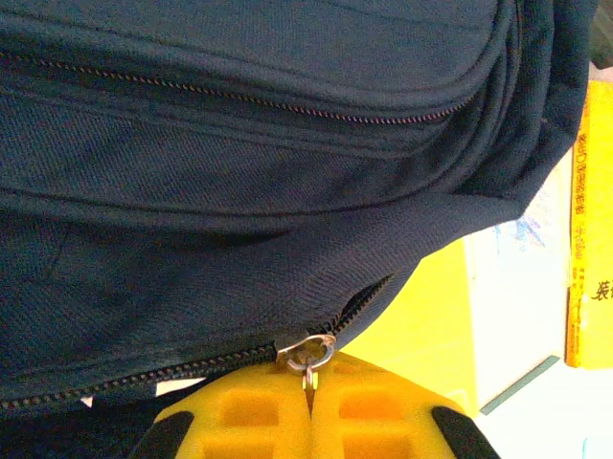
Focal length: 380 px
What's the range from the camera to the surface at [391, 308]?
8.6 in.
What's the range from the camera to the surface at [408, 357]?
8.8 in.
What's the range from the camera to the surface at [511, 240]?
10.1 in.
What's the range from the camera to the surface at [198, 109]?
4.5 in.
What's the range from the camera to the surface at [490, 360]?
9.9 in.
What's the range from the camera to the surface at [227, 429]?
2.3 in.
